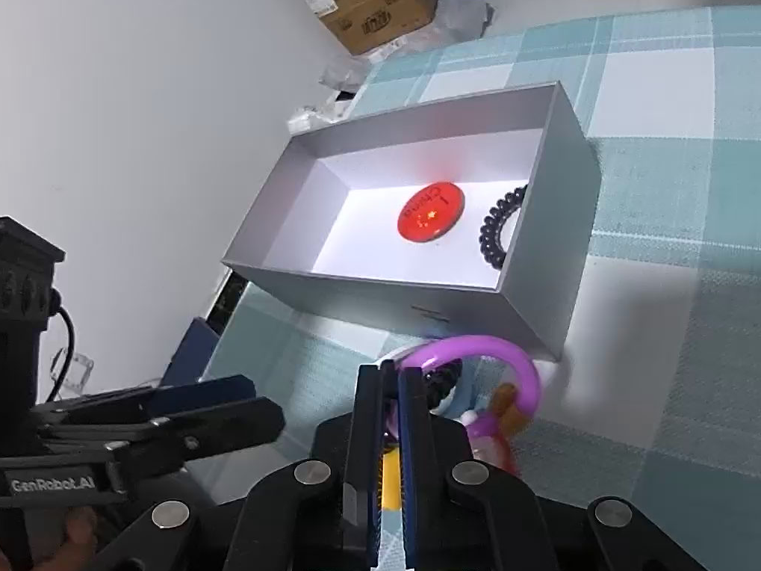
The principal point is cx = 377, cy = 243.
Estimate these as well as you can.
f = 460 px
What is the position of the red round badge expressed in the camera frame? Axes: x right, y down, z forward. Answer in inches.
[0.8, -1.0, 10.1]
